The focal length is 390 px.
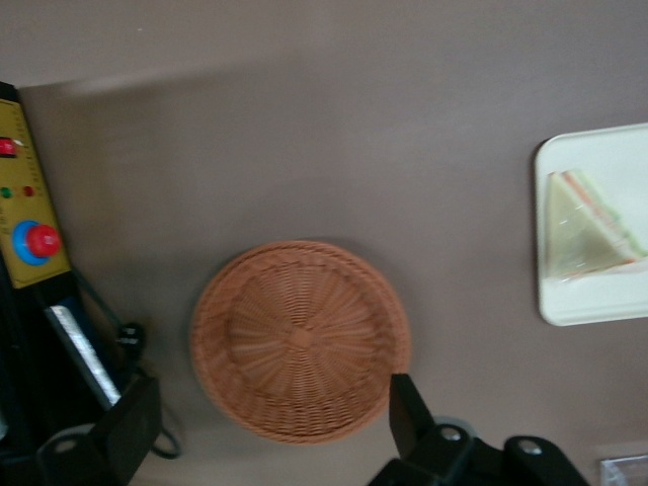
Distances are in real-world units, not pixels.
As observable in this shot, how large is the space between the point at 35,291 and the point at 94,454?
1.616 ft

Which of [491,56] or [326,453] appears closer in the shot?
[491,56]

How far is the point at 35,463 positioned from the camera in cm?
9.5

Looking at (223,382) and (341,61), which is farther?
(223,382)

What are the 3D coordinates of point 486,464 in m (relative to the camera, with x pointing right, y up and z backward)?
(0.041, -0.055, -0.100)

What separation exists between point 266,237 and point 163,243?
14.9 centimetres

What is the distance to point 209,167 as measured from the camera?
1.768 feet

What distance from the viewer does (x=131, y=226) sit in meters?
0.557

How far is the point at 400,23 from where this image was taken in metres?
0.499

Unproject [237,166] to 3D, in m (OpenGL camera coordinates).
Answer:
(-0.122, 0.112, -0.537)

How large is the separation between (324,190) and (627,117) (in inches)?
16.03

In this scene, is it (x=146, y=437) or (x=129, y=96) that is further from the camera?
(x=129, y=96)

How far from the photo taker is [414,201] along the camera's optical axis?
0.539m

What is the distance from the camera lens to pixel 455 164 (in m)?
0.528

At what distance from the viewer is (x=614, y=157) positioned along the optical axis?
0.518 meters

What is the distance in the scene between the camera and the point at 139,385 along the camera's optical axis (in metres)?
0.132

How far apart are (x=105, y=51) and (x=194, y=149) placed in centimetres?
16.9
